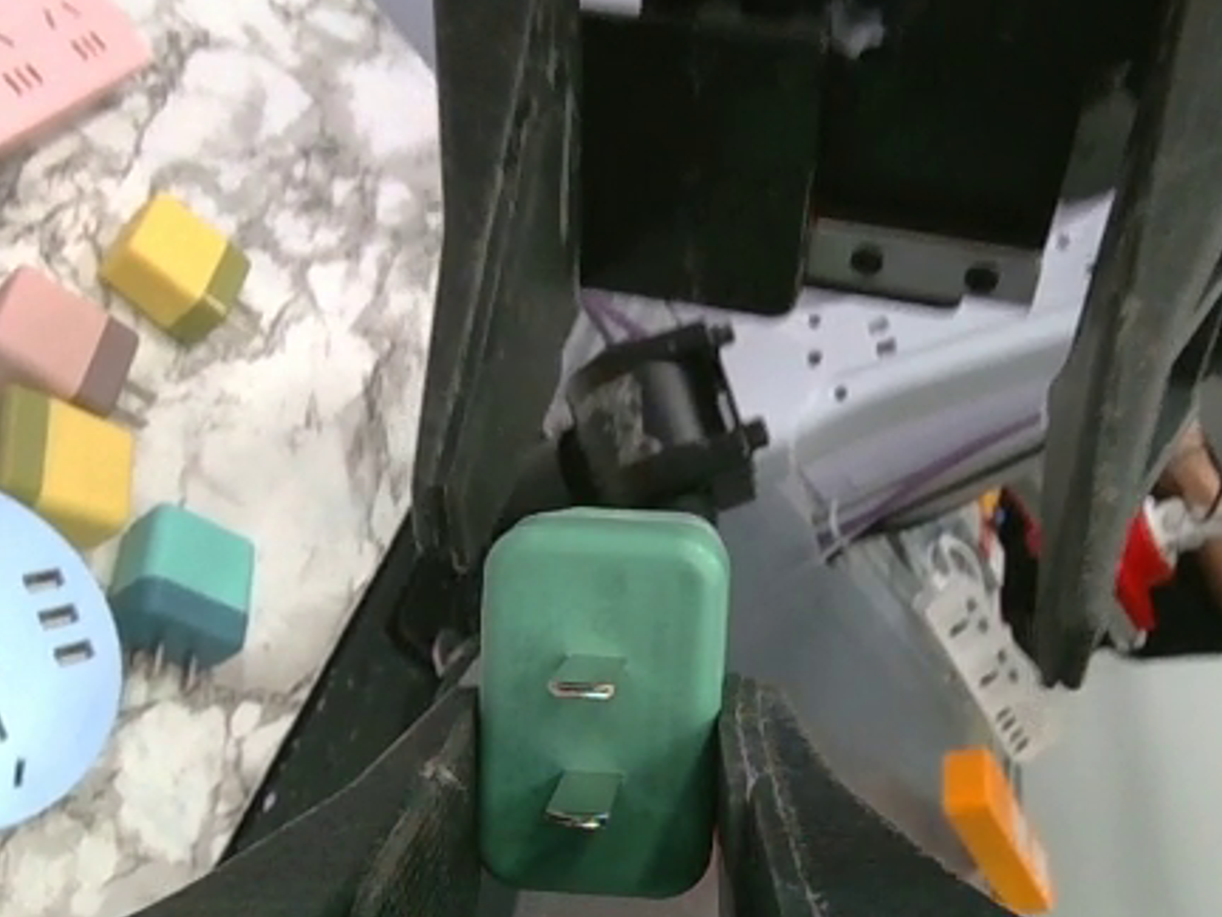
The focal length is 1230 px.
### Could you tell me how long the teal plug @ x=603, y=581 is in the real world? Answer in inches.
1.7

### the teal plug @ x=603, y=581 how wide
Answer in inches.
1.0

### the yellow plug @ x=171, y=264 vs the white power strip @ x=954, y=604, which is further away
white power strip

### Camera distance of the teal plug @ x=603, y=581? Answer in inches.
5.2

